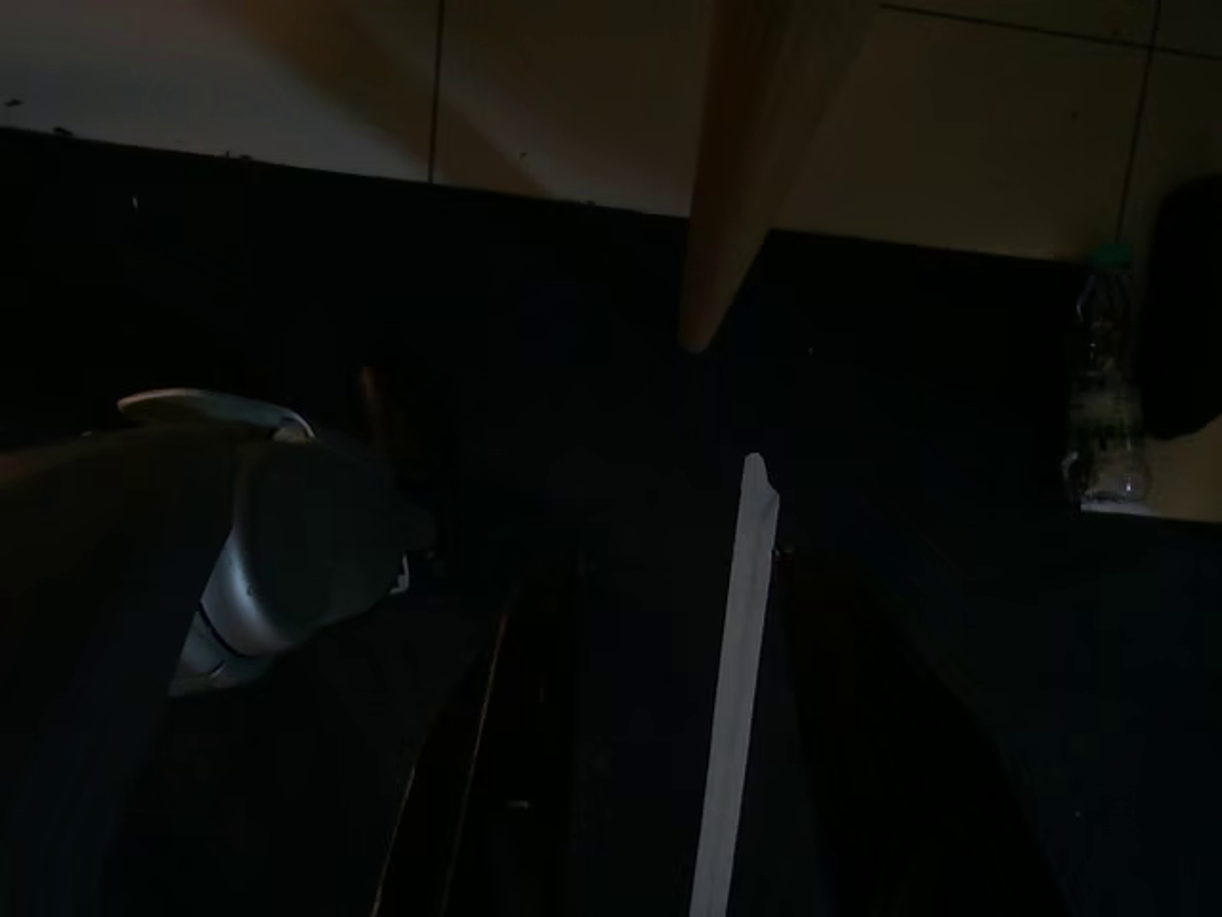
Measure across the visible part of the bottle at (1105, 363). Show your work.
Real span ≈ 22.2 cm
Edges: (1105, 247), (1105, 511)
Span in the image = 511 - 247 = 264 px
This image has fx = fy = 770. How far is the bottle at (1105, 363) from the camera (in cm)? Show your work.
Distance from the camera = focal length * real span / span in the image = 770 * 22.2 / 264 = 64.8 cm
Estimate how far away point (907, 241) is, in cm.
63.5
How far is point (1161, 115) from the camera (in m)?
0.657
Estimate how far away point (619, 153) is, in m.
0.609
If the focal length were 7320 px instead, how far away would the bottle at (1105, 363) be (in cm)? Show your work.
Distance from the camera = focal length * real span / span in the image = 7320 * 22.2 / 264 = 615.5 cm
